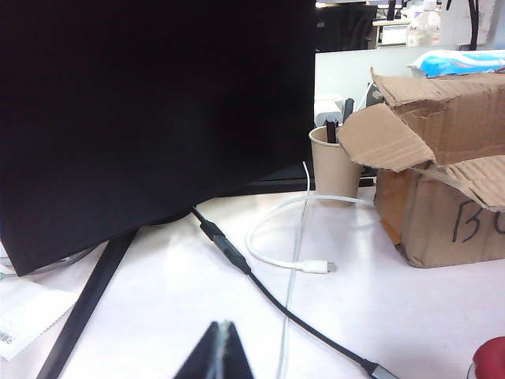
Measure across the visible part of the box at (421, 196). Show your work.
Physical span ≈ 20.2 cm
Edges: (421, 78), (421, 266)
Apparent span = 266 − 78 = 188 px
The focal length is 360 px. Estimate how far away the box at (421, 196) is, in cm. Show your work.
Distance from the camera = focal length × physical span / apparent span = 360 × 20.2 / 188 = 38.7 cm
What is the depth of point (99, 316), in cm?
33.2
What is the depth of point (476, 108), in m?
0.373
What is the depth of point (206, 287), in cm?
35.7
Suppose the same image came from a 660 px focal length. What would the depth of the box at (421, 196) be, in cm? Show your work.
Distance from the camera = focal length × physical span / apparent span = 660 × 20.2 / 188 = 70.9 cm
